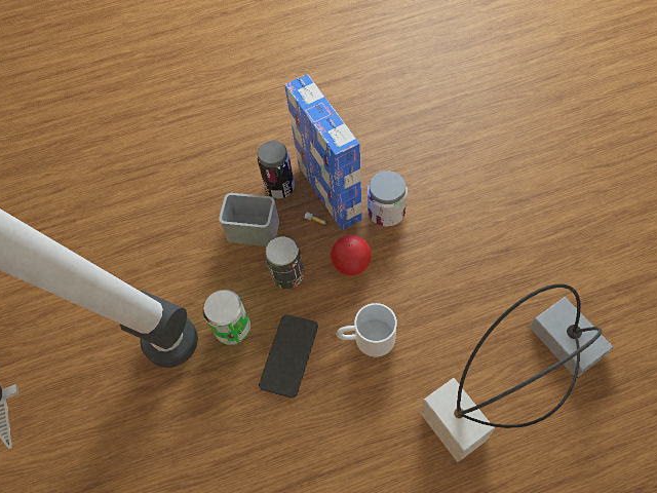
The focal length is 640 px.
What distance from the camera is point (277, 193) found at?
1426mm

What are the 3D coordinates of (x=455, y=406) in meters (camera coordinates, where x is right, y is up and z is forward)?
(0.219, -0.275, 1.105)

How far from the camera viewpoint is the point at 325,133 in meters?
1.190

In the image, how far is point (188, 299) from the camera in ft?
4.406

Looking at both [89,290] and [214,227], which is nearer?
[89,290]

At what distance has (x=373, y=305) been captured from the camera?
122.8 cm

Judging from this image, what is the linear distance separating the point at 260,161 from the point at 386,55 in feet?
1.694

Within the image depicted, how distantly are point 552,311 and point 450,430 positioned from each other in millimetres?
325

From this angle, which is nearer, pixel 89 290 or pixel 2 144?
pixel 89 290

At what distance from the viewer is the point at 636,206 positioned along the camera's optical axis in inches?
54.50

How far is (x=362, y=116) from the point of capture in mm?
1551

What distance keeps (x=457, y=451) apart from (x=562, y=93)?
91.4 cm

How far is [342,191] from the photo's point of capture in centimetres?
127.4

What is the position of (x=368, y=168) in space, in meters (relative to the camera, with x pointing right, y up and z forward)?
(0.091, 0.178, 1.475)

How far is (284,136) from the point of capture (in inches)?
60.46

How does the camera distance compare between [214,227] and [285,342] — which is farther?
[214,227]

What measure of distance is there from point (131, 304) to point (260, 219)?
0.445 meters
